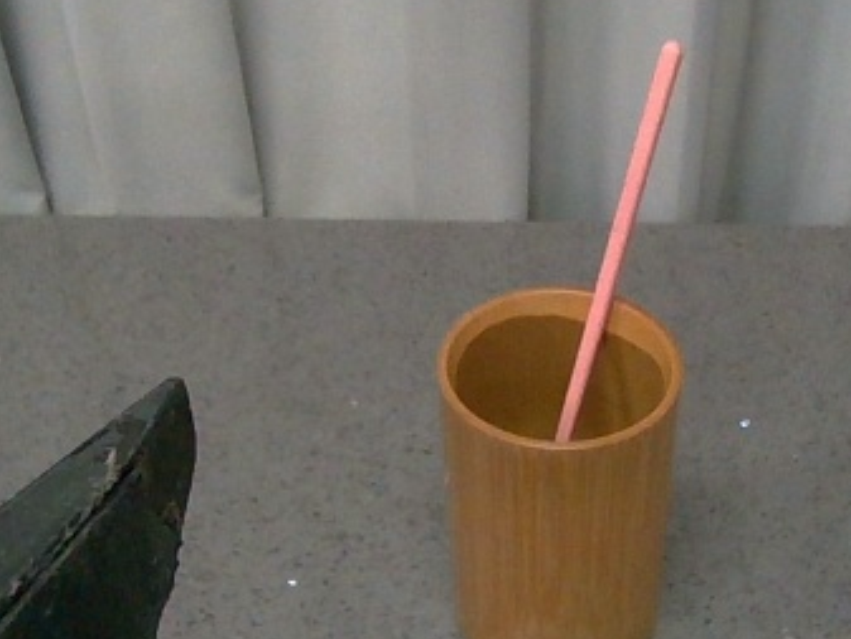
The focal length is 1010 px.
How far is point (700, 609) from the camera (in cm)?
40.3
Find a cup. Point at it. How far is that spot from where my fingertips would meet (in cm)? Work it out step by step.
Where the fingertips would meet: at (585, 407), depth ≈ 10.0 cm
Cup: at (559, 524), depth ≈ 32.4 cm
Ahead = object depth - fingertip depth = 32.4 - 10.0 = 22.4 cm
Right of the fingertips ≈ 0.9 cm
Down from the fingertips ≈ 8.8 cm
Straight-line distance = sqrt(ahead^2 + right^2 + down^2) = sqrt(22.4^2 + 0.9^2 + 8.8^2) = 24.1 cm
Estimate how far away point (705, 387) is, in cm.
51.6
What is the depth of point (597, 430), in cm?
38.6
